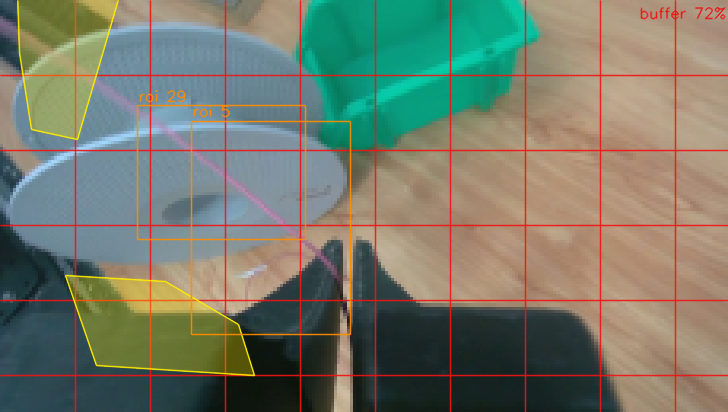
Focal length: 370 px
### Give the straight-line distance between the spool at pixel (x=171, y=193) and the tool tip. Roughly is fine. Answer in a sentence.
From the end effector fingertips to the spool at pixel (x=171, y=193) it is 12 centimeters.

